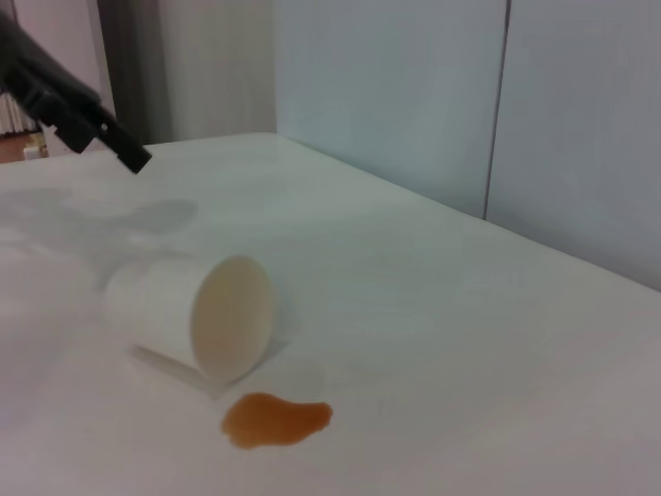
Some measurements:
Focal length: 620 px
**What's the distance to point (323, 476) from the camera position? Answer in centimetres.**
Roughly 30.4 centimetres from the viewpoint.

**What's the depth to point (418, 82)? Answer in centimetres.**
About 68.5 centimetres from the camera.

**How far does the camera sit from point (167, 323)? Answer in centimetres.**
Maybe 35.7 centimetres.

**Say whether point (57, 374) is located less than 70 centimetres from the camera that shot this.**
Yes.

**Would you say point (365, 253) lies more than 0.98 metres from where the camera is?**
No.

